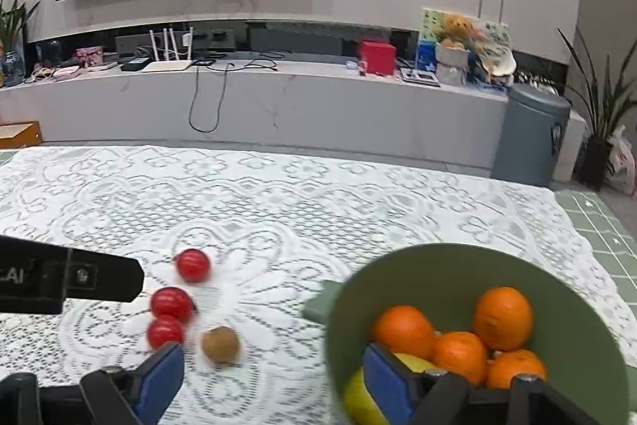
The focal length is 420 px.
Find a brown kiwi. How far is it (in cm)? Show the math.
Location: (220, 345)
Opposite edges: (200, 346), (240, 346)
Apparent size = 240 − 200 = 40 px
Physical size ≈ 2.9 cm
Depth = focal length × physical size / apparent size = 420 × 2.9 / 40 = 30.4 cm
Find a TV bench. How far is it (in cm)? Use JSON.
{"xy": [259, 100], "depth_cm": 156.4}
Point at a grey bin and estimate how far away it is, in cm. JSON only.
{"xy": [532, 136], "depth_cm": 122.4}
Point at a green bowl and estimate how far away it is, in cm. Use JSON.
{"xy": [587, 322], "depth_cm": 22.4}
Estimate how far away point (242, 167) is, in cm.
56.5
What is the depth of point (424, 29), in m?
1.500
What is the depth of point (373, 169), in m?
0.566
